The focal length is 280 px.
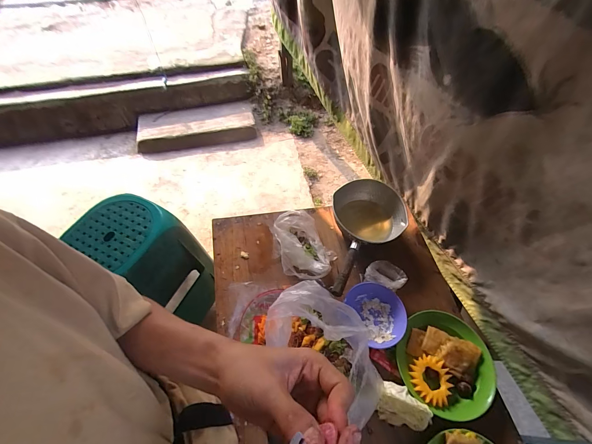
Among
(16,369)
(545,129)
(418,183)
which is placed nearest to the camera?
(16,369)

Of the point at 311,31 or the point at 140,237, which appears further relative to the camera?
the point at 311,31

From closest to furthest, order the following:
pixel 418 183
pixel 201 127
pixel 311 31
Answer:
pixel 418 183 < pixel 311 31 < pixel 201 127

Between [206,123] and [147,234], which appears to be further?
[206,123]

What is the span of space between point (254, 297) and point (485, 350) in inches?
22.16

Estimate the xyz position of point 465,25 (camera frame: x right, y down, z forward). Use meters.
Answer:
(0.405, -0.469, 0.678)

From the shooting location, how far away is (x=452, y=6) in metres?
0.697

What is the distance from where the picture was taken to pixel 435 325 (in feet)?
2.266

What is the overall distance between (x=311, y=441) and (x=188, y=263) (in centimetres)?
100.9

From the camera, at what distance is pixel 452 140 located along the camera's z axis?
0.794m

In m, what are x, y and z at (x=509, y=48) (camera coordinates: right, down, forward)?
(0.451, -0.367, 0.599)

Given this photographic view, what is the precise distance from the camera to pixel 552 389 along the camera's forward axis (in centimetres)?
81.6

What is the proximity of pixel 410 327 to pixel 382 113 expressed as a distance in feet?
2.483

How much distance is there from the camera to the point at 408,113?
0.920 metres

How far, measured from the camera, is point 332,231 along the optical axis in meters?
0.846

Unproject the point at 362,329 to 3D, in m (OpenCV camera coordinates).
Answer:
(0.118, 0.191, 0.503)

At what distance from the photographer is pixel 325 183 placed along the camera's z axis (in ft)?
7.075

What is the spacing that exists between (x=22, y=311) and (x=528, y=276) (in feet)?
3.393

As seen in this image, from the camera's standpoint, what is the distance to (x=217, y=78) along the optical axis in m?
2.417

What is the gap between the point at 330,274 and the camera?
0.771 metres

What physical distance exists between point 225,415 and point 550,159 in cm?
83.7

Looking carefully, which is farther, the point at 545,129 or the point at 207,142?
the point at 207,142

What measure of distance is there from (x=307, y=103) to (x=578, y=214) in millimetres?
2268
